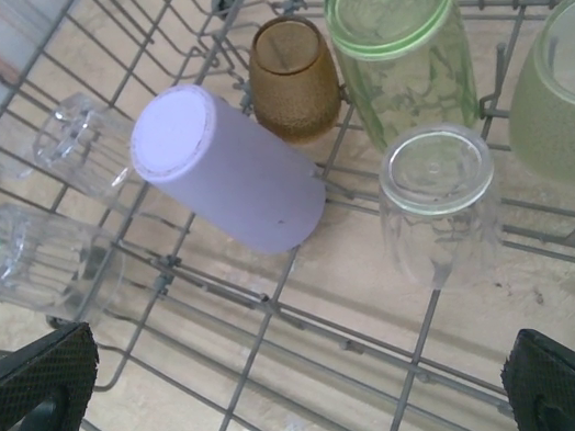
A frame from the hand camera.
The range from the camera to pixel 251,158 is 25.3 cm.
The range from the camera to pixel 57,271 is 32.6 cm.
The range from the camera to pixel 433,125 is 22.8 cm.
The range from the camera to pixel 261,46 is 29.3 cm.
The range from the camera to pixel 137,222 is 45.7 cm.
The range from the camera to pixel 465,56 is 23.1 cm.
